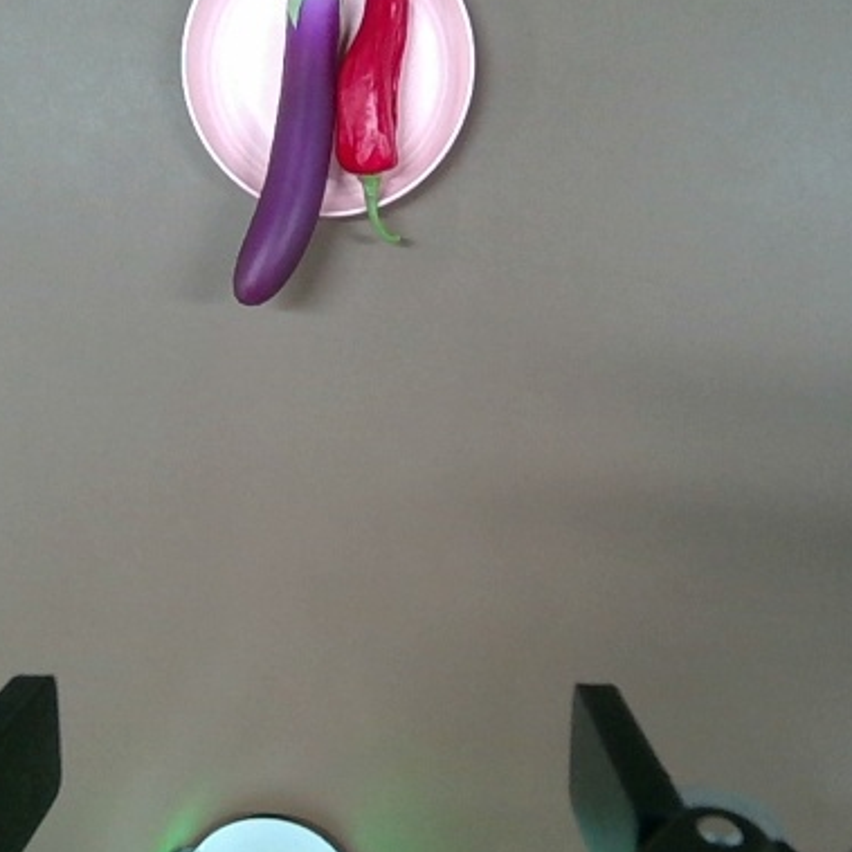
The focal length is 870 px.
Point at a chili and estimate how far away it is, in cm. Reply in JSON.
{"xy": [372, 68], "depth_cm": 56.5}
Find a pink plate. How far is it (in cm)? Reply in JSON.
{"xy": [232, 59], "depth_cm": 59.9}
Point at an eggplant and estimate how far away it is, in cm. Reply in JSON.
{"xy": [288, 136], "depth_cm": 56.1}
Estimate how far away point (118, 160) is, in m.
0.63
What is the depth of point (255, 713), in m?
0.72
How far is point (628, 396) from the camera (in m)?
0.65
